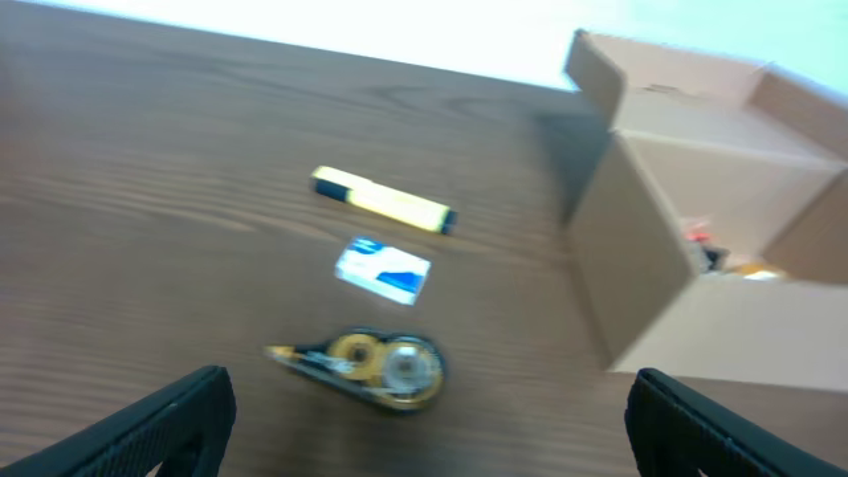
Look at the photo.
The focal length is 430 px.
Prompt: Along the approach axis only, how far from the fingertips to the yellow highlighter near (x=342, y=186) (millimeters)? No need to be exact. Write numbers in words.
Response: two hundred fifty-five millimetres

Prompt: L/R offset to the yellow highlighter near (x=342, y=186) from the tips (millimeters)? No need to be exact. Write numbers in words.
Response: left sixty-seven millimetres

